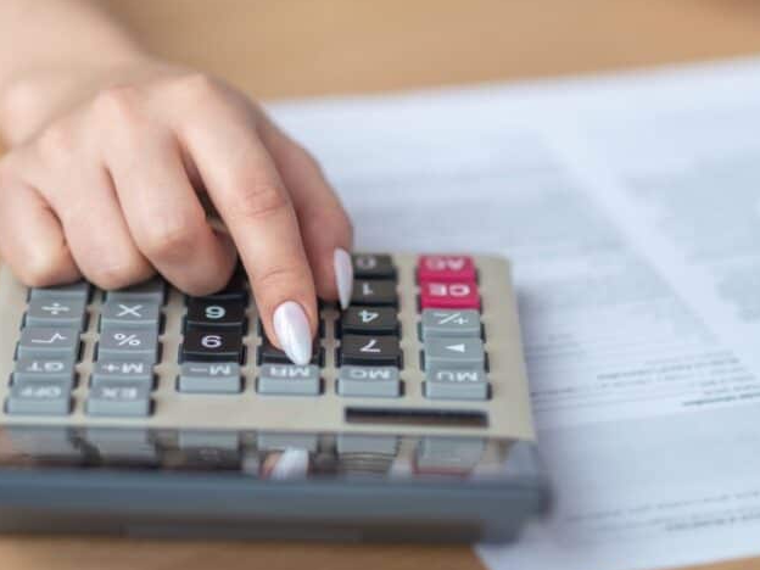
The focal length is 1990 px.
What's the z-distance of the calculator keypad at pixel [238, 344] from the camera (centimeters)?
~52.1 cm.
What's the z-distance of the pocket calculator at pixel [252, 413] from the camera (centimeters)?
~50.1 cm.
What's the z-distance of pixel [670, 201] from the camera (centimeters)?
~62.5 cm.
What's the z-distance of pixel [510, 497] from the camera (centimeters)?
~46.9 cm.
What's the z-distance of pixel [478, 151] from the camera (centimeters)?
~65.3 cm.
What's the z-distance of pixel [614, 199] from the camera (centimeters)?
~62.6 cm.
